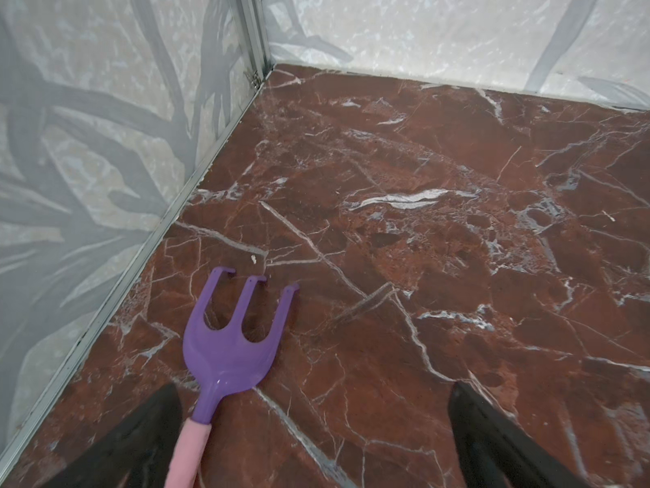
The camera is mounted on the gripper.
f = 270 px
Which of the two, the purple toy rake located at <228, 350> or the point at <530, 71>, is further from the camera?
The point at <530, 71> is the more distant one.
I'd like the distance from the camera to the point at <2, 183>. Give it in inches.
Its depth is about 7.5 inches.
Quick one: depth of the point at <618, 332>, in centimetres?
That's 21.2 centimetres.
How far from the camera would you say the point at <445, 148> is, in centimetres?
Maybe 30.7 centimetres.
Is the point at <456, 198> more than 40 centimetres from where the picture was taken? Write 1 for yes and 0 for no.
0
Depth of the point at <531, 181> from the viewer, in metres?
About 0.281 metres.
